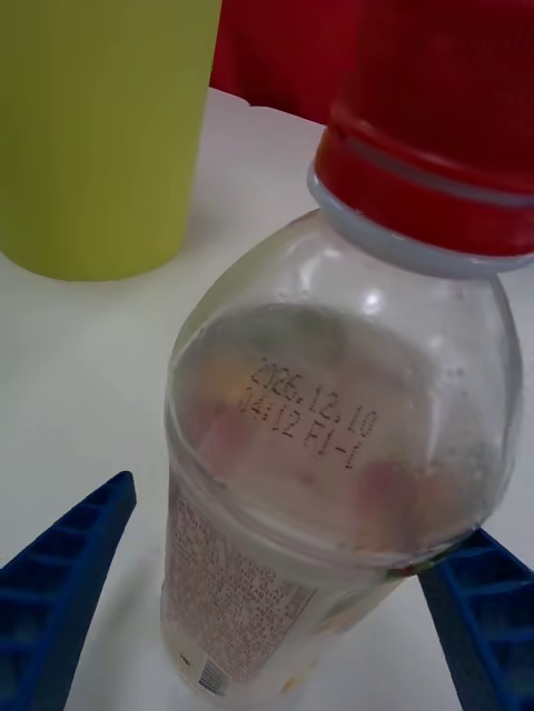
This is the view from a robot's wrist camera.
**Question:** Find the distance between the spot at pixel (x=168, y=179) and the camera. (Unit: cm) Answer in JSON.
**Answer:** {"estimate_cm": 29.9}

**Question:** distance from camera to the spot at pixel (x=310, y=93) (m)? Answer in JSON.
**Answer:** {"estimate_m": 0.658}

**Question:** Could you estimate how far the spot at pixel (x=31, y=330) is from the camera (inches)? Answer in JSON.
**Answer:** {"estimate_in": 11.1}

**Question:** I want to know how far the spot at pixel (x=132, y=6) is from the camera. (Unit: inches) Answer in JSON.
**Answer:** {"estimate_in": 8.4}

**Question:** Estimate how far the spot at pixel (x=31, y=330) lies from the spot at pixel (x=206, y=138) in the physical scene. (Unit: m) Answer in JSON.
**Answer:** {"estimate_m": 0.391}

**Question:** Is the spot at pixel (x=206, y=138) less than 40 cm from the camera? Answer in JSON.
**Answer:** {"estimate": false}

